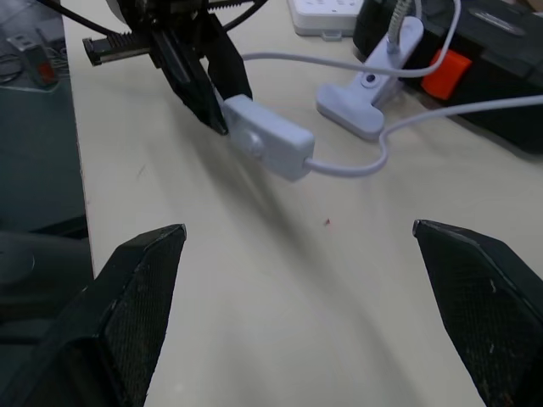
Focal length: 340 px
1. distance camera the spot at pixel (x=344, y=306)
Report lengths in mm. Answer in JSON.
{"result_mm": 217}
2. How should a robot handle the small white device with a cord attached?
It should grip the device gently by its rigid body and leave slack in the cord so that it isn't pulled.
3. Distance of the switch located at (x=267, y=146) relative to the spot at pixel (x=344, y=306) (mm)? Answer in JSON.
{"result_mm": 118}
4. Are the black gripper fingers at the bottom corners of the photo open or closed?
The gripper is open, with a wide gap between its two fingers.
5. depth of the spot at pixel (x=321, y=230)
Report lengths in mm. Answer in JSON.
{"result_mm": 249}
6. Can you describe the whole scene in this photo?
A pale tabletop is seen between two black gripper fingers, while another black robotic gripper at the top holds a small white device attached to a cord. Behind it are a white clip-like object, part of a white power strip and a black case with an orange latch. A darker floor area is visible to the left of the table.
